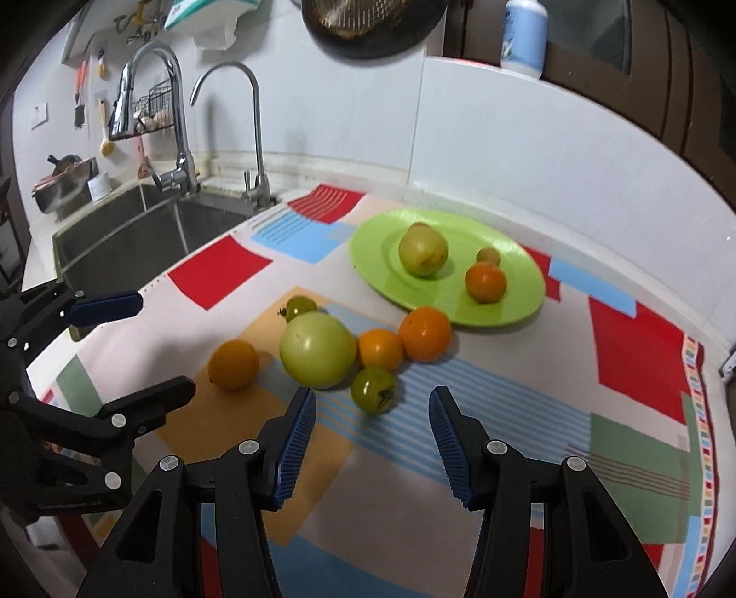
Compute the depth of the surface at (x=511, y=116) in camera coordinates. about 26.3 centimeters
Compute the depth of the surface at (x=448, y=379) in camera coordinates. about 20.2 centimeters
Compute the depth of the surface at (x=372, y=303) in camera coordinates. about 25.6 centimeters
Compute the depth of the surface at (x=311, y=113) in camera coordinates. about 38.4 centimeters
